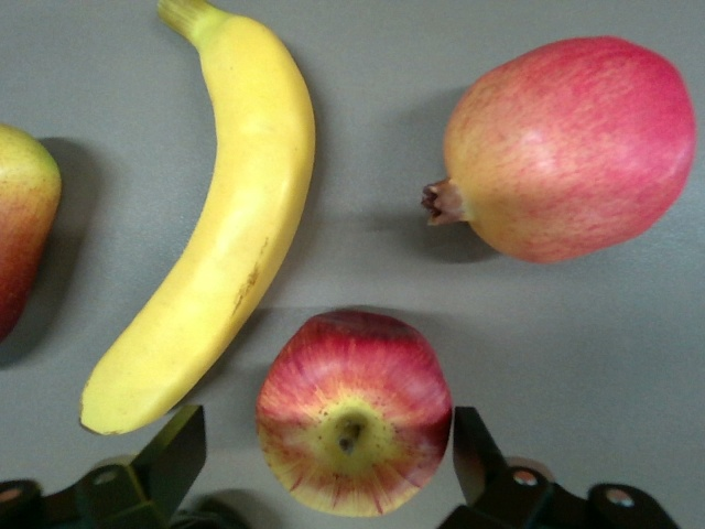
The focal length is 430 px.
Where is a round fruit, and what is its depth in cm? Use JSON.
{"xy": [573, 150], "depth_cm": 11.8}
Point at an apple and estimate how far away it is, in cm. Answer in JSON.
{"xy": [354, 427], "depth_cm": 13.7}
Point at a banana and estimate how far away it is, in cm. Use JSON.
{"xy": [225, 209], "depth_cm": 15.9}
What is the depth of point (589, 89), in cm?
11.7
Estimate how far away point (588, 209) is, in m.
0.122
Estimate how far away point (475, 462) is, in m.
0.123
